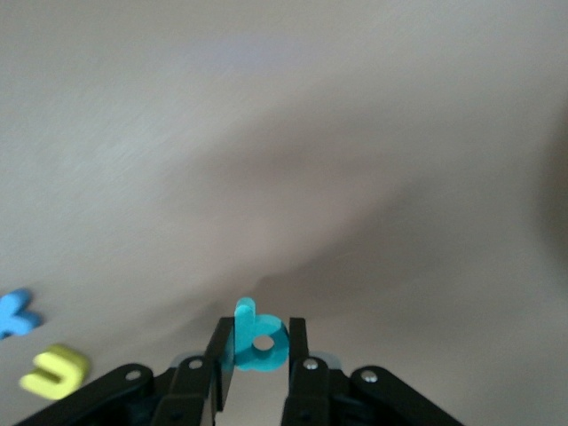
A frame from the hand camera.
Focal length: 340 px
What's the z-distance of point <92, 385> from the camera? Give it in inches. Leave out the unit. 4
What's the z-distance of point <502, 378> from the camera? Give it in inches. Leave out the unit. 8
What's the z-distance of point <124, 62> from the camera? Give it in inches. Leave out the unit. 6
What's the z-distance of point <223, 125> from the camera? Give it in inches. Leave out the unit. 7
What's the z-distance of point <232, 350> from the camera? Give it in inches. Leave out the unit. 6
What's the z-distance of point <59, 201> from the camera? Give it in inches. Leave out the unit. 7
